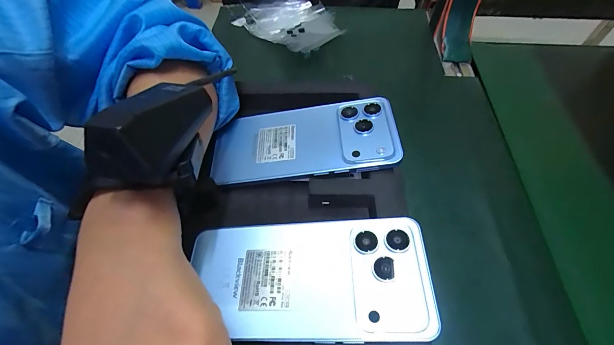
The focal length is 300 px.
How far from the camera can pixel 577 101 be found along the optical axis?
1.706ft

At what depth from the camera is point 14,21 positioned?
6.88 inches

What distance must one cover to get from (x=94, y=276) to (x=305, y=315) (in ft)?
0.376

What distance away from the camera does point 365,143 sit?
24.7cm

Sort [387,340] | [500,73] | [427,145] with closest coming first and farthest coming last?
1. [387,340]
2. [427,145]
3. [500,73]

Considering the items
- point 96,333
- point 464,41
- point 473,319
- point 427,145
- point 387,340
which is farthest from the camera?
point 464,41

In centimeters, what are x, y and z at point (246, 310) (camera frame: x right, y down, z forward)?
(-3.9, 8.8, 18.9)

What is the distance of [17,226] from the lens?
178 mm

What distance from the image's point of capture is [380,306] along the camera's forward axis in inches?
7.00

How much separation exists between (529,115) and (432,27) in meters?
0.267

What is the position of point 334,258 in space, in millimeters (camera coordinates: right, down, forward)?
(19, 58, 200)

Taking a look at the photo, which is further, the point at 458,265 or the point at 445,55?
the point at 445,55

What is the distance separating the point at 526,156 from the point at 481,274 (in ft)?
1.532

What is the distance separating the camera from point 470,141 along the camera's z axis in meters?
0.338

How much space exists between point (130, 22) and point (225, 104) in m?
0.089

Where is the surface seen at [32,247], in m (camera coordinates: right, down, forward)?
(-0.172, 0.047, 0.185)

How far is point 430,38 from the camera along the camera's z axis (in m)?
0.471

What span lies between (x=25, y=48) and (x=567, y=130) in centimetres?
76.2

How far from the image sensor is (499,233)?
0.285 m

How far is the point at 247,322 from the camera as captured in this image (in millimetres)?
185

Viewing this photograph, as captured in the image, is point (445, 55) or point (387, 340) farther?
point (445, 55)

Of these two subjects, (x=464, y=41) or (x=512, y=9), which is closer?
(x=464, y=41)

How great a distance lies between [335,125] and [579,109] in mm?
535
